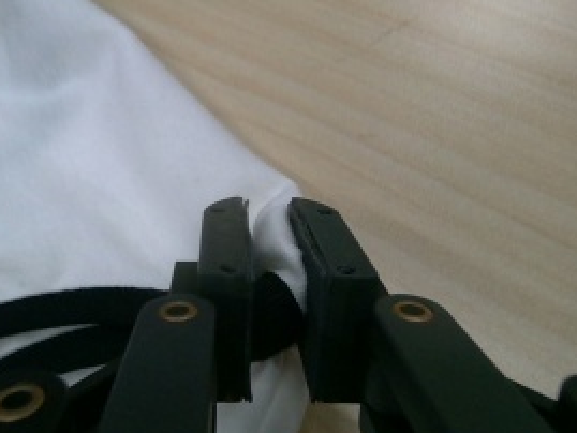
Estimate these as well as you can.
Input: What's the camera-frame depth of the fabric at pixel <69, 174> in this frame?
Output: 4.5 inches.
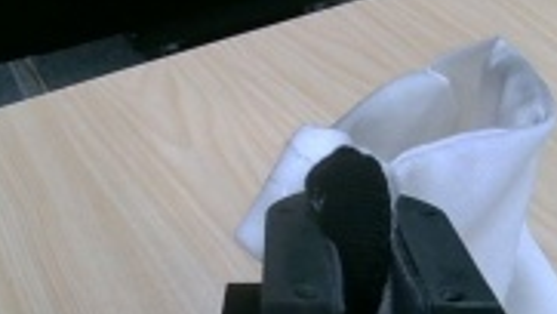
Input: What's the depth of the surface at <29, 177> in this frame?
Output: 13.3 inches.
